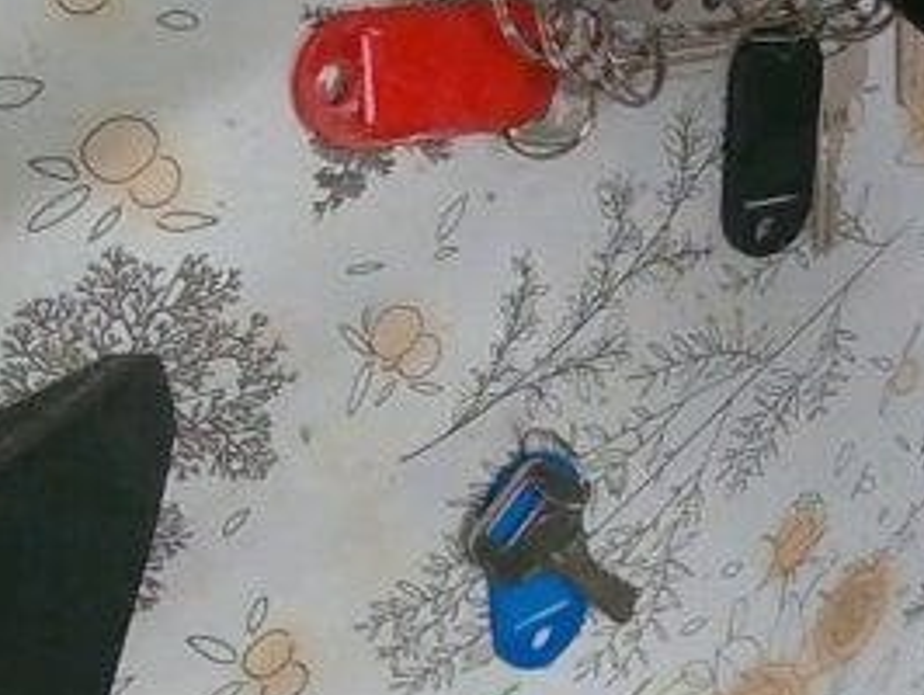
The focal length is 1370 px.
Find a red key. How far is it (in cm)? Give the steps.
Pixel: (387, 78)
Edges: (411, 5), (431, 135)
Size in pixels = sqrt((431 - 411)^2 + (135 - 5)^2) = 132 px
Physical size: about 2.2 cm
Depth = focal length * physical size / size in pixels = 1370 * 2.2 / 132 = 22.8 cm
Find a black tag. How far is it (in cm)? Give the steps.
Pixel: (776, 92)
Edges: (764, 256), (777, 41)
Size in pixels = sqrt((777 - 764)^2 + (256 - 41)^2) = 215 px
Physical size: about 4.5 cm
Depth = focal length * physical size / size in pixels = 1370 * 4.5 / 215 = 28.7 cm
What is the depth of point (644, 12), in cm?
24.9
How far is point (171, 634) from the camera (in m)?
0.224
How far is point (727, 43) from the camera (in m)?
0.265
